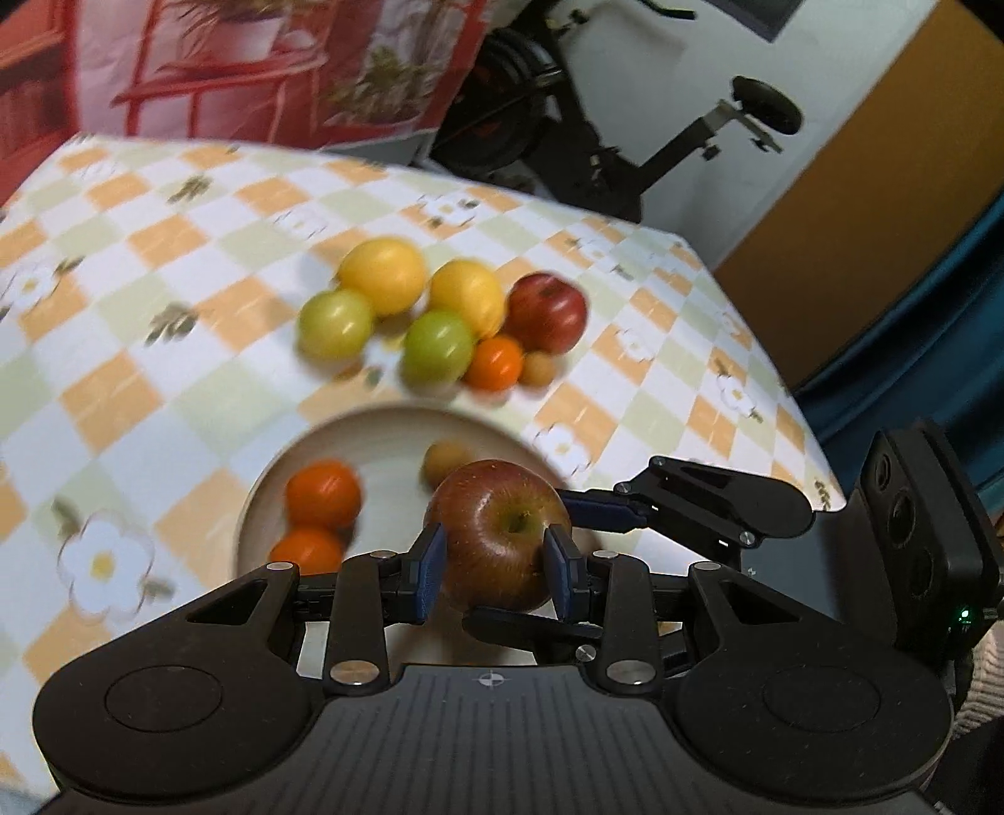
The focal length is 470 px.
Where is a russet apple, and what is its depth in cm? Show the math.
Location: (499, 532)
Edges: (497, 459), (498, 607)
Span in the image = √((498 − 497)² + (607 − 459)²) = 148 px
Physical span ≈ 5.7 cm
Depth = focal length × physical span ÷ span in the image = 470 × 5.7 ÷ 148 = 18.1 cm
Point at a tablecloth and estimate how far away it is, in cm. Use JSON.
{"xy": [188, 352], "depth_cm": 24.6}
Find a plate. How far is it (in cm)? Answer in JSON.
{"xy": [389, 432], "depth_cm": 25.9}
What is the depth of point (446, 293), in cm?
30.6
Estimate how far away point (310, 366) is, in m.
0.278
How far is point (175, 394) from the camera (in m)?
0.229
